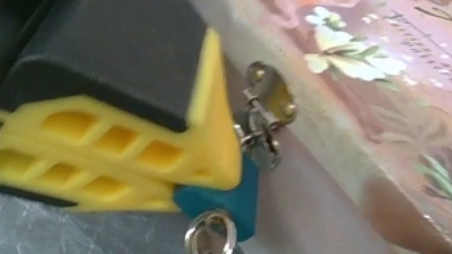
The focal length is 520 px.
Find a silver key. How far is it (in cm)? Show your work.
Location: (210, 240)
Edges: (184, 239), (236, 247)
Size in the image = sqrt((236 - 184)^2 + (247 - 239)^2) = 53 px
Physical size ≈ 1.4 cm
Distance from the camera = focal length * physical size / size in the image = 520 * 1.4 / 53 = 13.7 cm
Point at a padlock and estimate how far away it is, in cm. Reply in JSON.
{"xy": [221, 198], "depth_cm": 13.5}
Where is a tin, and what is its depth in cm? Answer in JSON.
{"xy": [422, 36], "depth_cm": 17.0}
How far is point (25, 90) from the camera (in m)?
0.092
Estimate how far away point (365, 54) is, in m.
0.158
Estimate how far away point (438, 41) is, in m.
0.169
